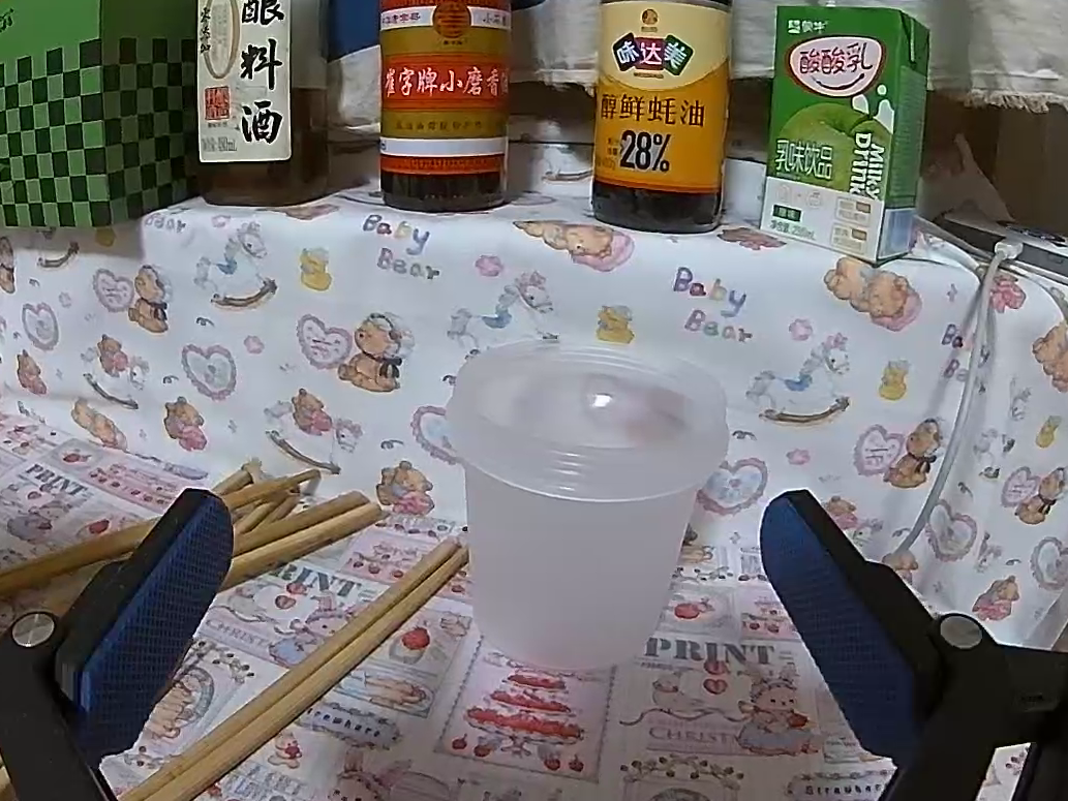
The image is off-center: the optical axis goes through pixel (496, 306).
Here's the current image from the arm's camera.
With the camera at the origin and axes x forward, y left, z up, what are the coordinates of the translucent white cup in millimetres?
[180, -26, -41]
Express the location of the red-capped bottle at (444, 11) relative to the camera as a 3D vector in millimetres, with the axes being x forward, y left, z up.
[257, 24, 132]
